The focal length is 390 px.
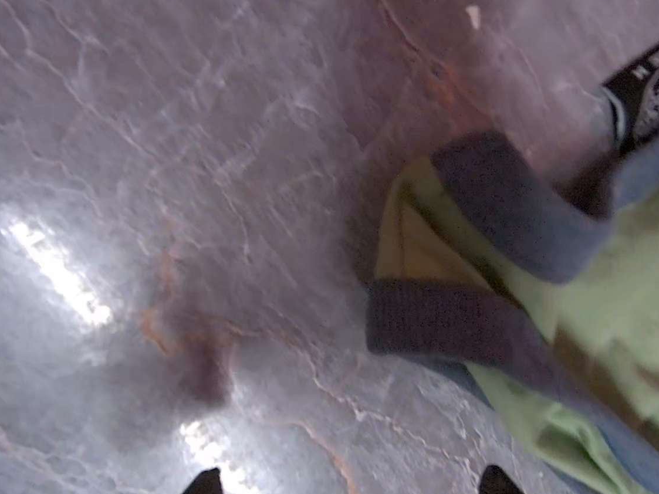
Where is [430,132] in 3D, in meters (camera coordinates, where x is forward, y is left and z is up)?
(0.116, -0.030, 0.031)

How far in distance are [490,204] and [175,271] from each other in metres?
0.081

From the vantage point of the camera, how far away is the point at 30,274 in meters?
0.098

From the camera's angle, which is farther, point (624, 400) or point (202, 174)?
point (624, 400)

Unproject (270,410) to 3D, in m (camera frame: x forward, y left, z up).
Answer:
(0.119, 0.017, -0.047)

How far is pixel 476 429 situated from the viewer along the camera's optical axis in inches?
5.52

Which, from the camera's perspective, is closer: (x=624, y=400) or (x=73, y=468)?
(x=73, y=468)

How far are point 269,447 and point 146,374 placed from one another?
42mm

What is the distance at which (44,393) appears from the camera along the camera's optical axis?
4.06 inches

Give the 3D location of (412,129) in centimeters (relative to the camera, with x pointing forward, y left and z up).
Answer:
(11.4, -2.4, 3.1)

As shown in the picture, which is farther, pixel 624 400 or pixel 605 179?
pixel 624 400

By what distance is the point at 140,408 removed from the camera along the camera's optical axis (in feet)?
0.359

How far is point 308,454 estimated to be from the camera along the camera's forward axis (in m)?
0.125

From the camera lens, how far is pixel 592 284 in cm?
14.0

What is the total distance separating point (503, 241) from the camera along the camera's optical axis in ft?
0.307

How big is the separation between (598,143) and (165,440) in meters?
0.163

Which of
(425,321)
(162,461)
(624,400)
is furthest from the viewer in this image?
(624,400)

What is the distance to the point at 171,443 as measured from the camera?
11.3 cm

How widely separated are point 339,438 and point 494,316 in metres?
0.066

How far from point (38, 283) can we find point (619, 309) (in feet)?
0.618

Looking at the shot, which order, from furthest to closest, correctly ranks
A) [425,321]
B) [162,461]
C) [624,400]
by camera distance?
[624,400], [162,461], [425,321]

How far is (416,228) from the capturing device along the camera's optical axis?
0.100 m

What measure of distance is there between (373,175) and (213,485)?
84 mm
